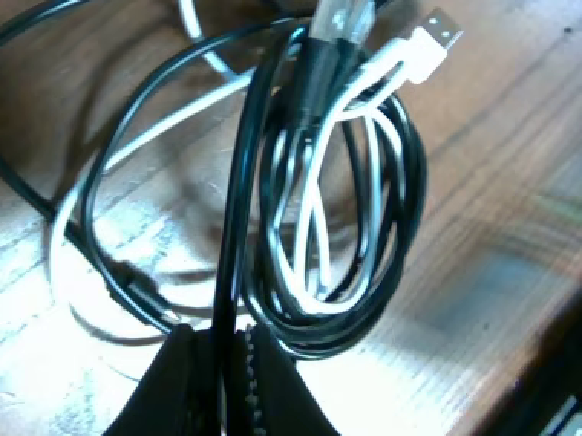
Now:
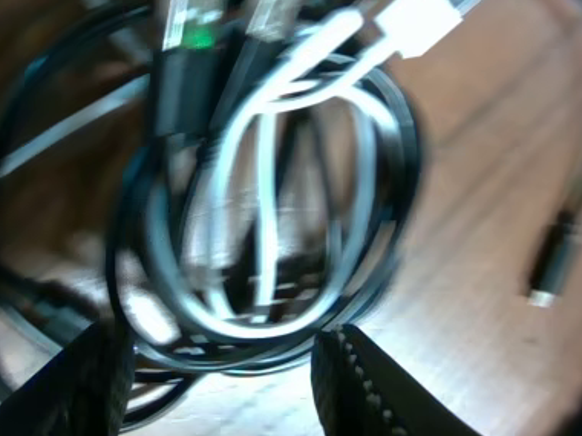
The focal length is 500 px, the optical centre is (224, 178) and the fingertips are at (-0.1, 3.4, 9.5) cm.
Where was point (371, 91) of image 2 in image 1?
[388, 114]
